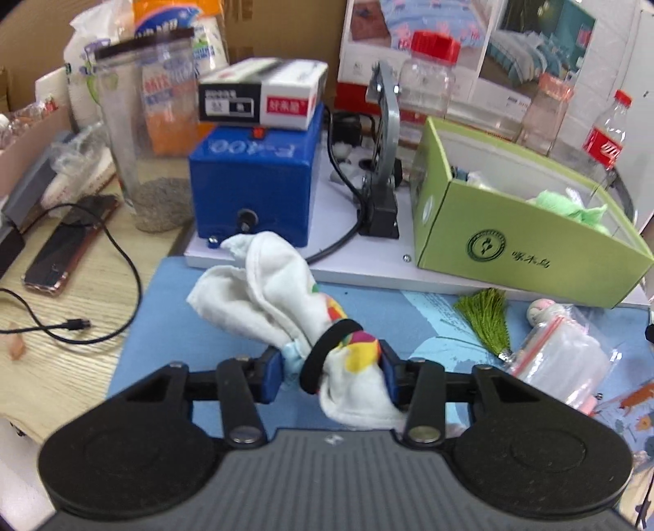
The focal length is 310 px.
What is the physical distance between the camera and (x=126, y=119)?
18.6 cm

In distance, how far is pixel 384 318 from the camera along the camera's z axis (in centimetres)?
23.8

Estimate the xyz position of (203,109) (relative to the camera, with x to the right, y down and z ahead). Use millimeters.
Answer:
(-115, -141, 219)

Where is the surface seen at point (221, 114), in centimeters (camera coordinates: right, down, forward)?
(-9.8, -13.6, 22.3)

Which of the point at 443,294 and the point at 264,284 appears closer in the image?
the point at 264,284

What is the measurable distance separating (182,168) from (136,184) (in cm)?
4.9

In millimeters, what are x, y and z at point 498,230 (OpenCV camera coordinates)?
(128, -33, 215)

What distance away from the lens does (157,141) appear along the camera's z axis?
0.215 metres

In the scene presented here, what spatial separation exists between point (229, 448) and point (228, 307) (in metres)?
0.084

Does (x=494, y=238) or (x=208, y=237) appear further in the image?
(x=208, y=237)

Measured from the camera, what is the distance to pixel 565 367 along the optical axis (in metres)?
0.166

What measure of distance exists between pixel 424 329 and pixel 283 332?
14.2 cm

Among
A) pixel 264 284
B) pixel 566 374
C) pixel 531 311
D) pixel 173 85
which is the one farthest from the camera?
pixel 531 311

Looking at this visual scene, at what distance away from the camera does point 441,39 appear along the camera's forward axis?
23.1cm

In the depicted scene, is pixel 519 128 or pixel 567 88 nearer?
pixel 567 88

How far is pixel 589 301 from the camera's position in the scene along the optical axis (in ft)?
0.830

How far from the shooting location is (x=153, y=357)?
18.6cm

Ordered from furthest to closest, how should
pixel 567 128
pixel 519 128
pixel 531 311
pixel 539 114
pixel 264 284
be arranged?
pixel 567 128, pixel 519 128, pixel 539 114, pixel 531 311, pixel 264 284

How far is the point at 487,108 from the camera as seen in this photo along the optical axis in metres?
0.392

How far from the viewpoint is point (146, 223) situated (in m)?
0.268

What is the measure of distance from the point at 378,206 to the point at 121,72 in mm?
253

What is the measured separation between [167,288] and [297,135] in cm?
16.7

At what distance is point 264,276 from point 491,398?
103 mm
